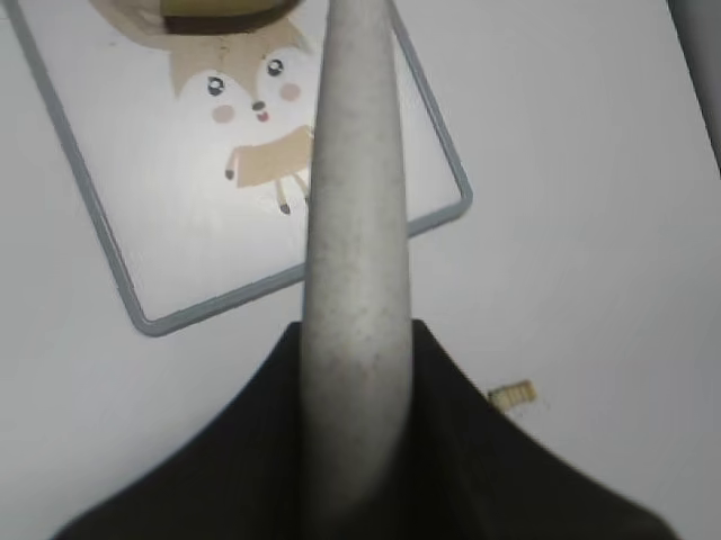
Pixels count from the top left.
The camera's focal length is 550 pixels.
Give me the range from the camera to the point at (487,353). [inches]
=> Close to 14in.
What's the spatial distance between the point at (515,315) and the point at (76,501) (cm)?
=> The distance is about 28cm.
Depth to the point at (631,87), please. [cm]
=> About 39cm.
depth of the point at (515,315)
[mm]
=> Roughly 363mm.
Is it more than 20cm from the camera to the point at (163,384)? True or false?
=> True
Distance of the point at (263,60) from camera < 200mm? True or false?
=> False
